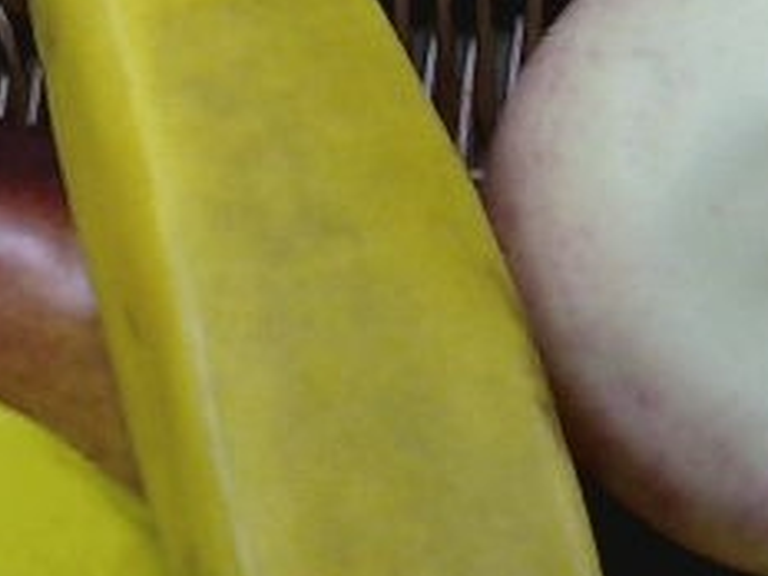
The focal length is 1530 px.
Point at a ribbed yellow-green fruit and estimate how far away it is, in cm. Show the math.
Position in the image: (359, 478)
Opposite edges: (126, 408), (518, 311)
Apparent size = √((518 − 126)² + (408 − 311)²) = 404 px
Actual size ≈ 3.9 cm
Distance = focal length × actual size / apparent size = 1530 × 3.9 / 404 = 14.8 cm
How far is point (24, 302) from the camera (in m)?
0.175
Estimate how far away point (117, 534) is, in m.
0.149
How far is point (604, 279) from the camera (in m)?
0.153
